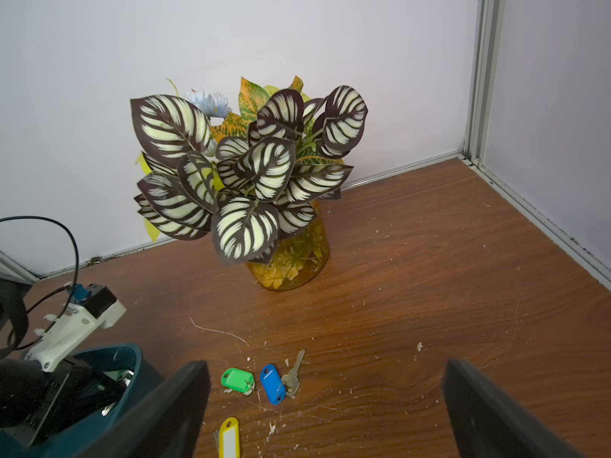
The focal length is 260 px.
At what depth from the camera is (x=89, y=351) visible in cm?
35.8

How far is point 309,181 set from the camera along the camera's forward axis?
0.234m

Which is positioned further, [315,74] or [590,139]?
[315,74]

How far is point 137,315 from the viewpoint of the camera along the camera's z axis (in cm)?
50.7

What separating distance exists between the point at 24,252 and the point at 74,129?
1.293 feet

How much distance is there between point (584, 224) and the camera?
360 mm

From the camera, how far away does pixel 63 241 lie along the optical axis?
0.676 metres

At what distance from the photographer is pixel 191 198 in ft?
0.662

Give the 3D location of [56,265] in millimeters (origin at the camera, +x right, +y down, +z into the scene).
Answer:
(-666, 90, 719)

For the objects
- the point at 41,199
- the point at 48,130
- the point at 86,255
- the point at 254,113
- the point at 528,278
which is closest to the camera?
the point at 254,113

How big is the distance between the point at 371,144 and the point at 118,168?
554 mm

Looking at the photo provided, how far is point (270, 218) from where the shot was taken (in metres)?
0.220

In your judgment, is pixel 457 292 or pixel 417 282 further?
pixel 417 282

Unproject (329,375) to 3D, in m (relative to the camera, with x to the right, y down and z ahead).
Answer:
(0.030, 0.166, 0.309)

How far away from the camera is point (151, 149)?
0.746 feet

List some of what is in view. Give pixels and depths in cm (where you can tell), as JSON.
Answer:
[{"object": "potted plant", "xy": [255, 178], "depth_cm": 23.1}, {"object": "metal ring", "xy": [123, 379]}, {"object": "green-tagged key", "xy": [236, 379], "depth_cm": 33.7}]

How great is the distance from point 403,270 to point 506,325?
5.38 inches

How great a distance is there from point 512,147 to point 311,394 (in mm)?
529
